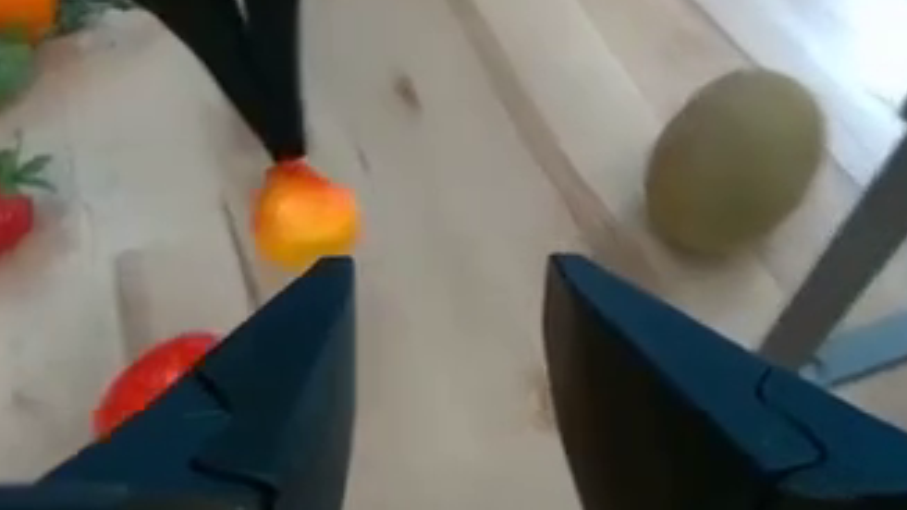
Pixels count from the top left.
To grasp the brown kiwi, the gripper must open about 4.9 cm.
Judging from the image, the brown kiwi is about 7.0 cm long.
The range from the camera to the brown kiwi is 29.8 cm.
